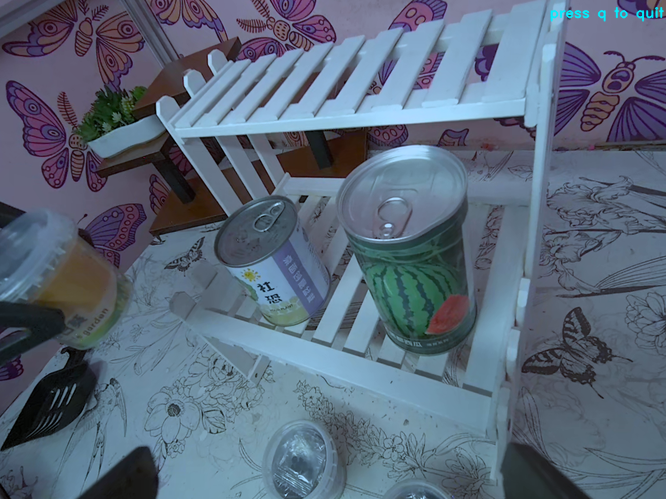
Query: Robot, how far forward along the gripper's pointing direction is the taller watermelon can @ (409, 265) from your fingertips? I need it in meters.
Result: 0.113 m
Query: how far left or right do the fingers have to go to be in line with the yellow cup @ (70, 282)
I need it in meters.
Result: Left 0.150 m
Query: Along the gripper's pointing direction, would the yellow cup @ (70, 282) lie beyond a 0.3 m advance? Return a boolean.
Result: False
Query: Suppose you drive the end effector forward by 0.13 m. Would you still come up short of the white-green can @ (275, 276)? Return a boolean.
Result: True
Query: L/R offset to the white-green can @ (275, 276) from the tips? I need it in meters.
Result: Left 0.045 m
